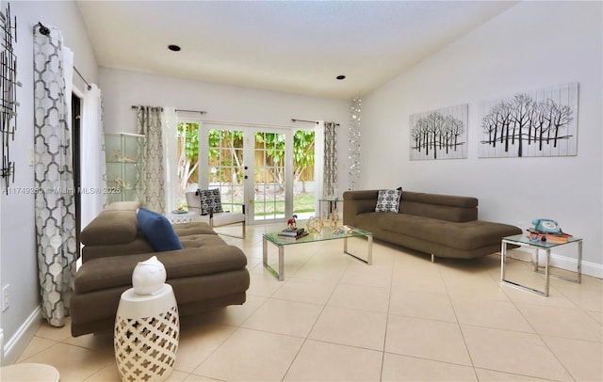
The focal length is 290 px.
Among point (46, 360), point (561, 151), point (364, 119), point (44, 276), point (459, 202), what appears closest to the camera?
point (46, 360)

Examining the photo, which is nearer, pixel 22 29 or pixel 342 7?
pixel 22 29

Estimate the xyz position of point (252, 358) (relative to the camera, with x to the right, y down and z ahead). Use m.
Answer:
(-0.27, 0.94, 1.62)

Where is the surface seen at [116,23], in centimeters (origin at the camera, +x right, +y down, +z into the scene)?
(-210, -191, 330)

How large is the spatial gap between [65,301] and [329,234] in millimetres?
2313

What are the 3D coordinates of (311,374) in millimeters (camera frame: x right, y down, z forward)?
(51, 944, 1489)

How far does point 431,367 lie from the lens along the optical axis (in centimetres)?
155

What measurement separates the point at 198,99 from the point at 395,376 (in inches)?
196

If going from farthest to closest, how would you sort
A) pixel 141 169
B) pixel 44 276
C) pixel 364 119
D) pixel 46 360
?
pixel 364 119
pixel 141 169
pixel 44 276
pixel 46 360

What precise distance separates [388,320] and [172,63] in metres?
4.47

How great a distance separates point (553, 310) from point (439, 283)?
2.66 feet

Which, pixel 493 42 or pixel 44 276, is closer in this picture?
pixel 44 276

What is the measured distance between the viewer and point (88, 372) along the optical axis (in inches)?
59.0

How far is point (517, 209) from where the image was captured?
3.45 meters

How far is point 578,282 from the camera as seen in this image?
2705mm

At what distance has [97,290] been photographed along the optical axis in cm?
158

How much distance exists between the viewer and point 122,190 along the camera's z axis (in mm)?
4156

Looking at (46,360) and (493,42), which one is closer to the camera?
(46,360)

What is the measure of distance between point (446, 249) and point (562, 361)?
1553mm

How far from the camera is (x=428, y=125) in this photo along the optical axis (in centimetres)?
459

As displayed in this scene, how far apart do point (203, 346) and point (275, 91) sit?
4927mm

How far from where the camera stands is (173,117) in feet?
15.7

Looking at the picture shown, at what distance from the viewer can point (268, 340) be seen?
5.90 ft
